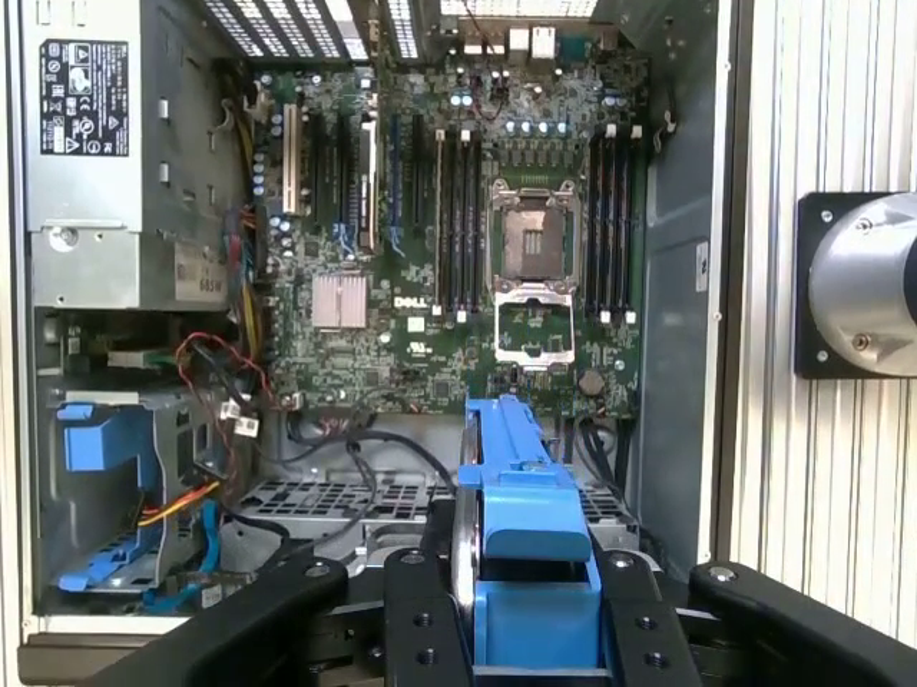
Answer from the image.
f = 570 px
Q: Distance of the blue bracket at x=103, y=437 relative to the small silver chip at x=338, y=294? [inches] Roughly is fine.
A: 8 inches.
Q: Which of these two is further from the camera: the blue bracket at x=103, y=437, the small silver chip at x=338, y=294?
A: The small silver chip.
